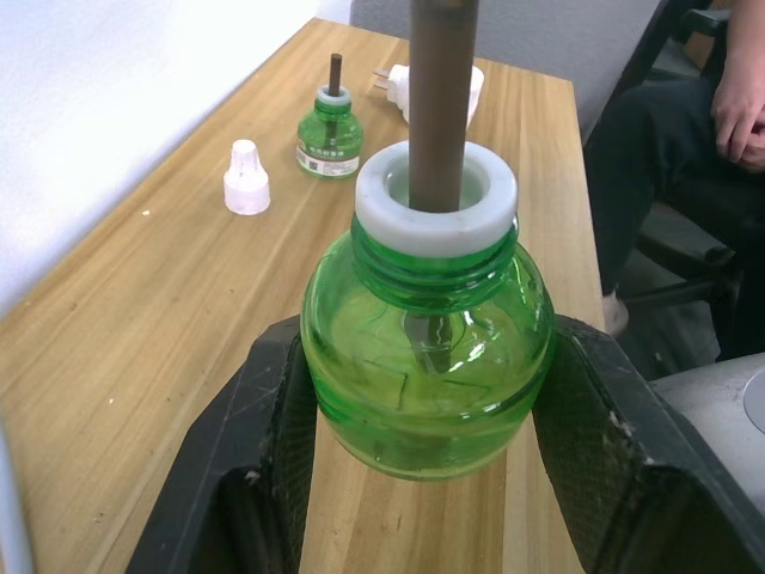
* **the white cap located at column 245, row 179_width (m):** 0.023
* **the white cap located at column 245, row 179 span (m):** 0.040
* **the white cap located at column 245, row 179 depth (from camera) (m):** 0.253
